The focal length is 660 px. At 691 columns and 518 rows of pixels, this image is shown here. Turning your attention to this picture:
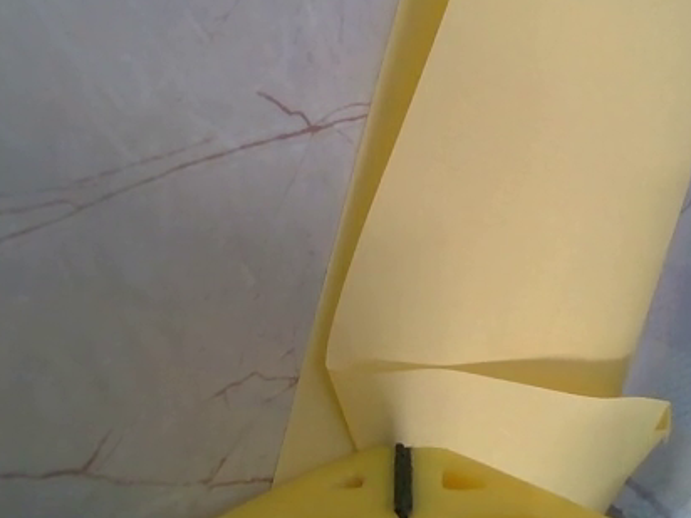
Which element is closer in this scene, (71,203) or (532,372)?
(71,203)

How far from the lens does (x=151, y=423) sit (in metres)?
0.066

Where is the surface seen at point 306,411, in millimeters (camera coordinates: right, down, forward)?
(-5, 18, 81)

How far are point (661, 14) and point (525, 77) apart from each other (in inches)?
1.74

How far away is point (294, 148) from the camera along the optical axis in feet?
0.228

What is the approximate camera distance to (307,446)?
0.271 ft

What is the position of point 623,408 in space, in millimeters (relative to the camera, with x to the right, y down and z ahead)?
(60, 32, 139)

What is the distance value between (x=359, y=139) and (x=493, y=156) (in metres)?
0.026

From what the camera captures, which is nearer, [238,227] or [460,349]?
[238,227]

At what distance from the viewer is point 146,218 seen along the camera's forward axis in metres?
0.060

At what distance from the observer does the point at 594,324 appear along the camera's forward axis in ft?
0.421

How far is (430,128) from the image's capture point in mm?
83

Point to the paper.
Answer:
(576,166)

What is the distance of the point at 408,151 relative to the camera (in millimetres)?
81

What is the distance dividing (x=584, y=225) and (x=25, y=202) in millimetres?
93

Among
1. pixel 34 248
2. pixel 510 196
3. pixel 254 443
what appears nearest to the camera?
pixel 34 248

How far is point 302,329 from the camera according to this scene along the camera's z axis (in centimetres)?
7.7

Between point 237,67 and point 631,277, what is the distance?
10.3cm
